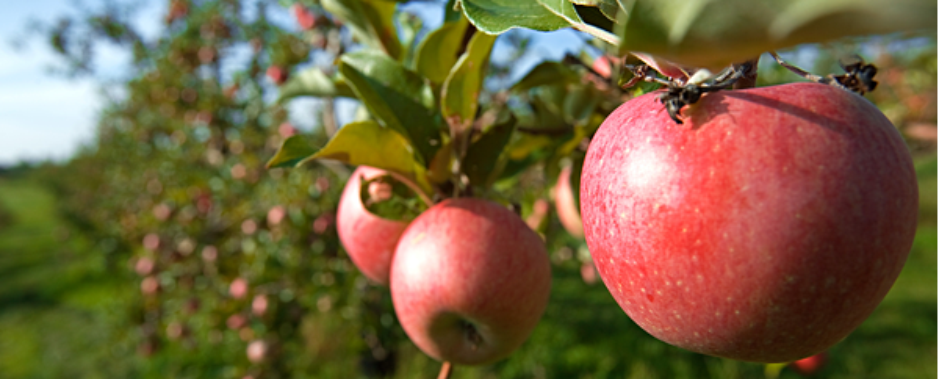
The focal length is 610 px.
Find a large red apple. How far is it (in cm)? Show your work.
Pixel: (750, 218)
Edge pixels: (584, 224), (916, 212)
Apparent span = √((916 − 584)² + (224 − 212)²) = 332 px
Physical span ≈ 8.2 cm
Depth = focal length × physical span / apparent span = 610 × 8.2 / 332 = 15.1 cm
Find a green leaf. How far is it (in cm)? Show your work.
Pixel: (374, 151)
Edge pixels: (330, 140), (423, 166)
Apparent span = √((423 − 330)² + (166 − 140)²) = 97 px
Physical span ≈ 4.1 cm
Depth = focal length × physical span / apparent span = 610 × 4.1 / 97 = 25.8 cm
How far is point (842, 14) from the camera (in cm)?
9.9
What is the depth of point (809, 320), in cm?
15.3
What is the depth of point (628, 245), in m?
0.163
